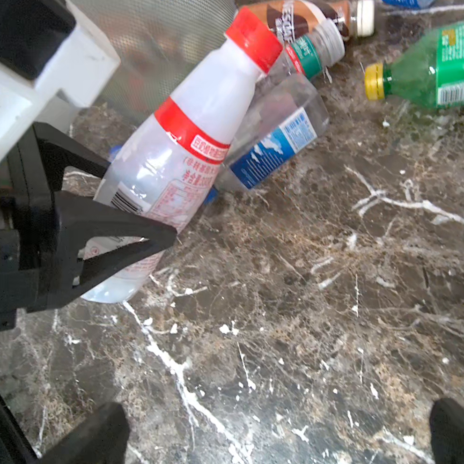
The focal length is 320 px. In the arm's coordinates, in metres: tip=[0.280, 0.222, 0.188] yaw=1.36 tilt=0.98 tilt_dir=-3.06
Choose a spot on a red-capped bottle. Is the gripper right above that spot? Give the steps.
Red-capped bottle: at (199, 120)
Spot straight below the gripper: (367, 404)
Gap right in the picture ~ -0.051 m
Gap up in the picture ~ 0.141 m
Picture right, in the arm's axes = (cos(yaw), sin(yaw)) = (cos(1.36), sin(1.36)) = (0.209, 0.978)
Picture up, in the arm's axes = (-sin(yaw), cos(yaw)) = (-0.978, 0.209)
Move = gap right * picture right + gap up * picture up = -0.051 * (0.209, 0.978) + 0.141 * (-0.978, 0.209) = (-0.149, -0.020) m
Goal = tip + move = (0.280, 0.222) + (-0.149, -0.020) = (0.131, 0.202) m
Length of the move = sqrt((-0.149)**2 + (-0.020)**2) = 0.150 m
Lined up (within 0.02 m)? 0.150 >= 0.02, so no
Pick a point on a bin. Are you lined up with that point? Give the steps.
Bin: at (160, 22)
Spot straight below the gripper: (367, 404)
Gap right in the picture ~ -0.145 m
Gap up in the picture ~ 0.332 m
Picture right, in the arm's axes = (cos(yaw), sin(yaw)) = (cos(1.36), sin(1.36)) = (0.209, 0.978)
Picture up, in the arm's axes = (-sin(yaw), cos(yaw)) = (-0.978, 0.209)
Move = gap right * picture right + gap up * picture up = -0.145 * (0.209, 0.978) + 0.332 * (-0.978, 0.209) = (-0.355, -0.072) m
Goal = tip + move = (0.280, 0.222) + (-0.355, -0.072) = (-0.075, 0.150) m
Length of the move = sqrt((-0.355)**2 + (-0.072)**2) = 0.362 m
Lined up (within 0.02 m)? 0.362 >= 0.02, so no
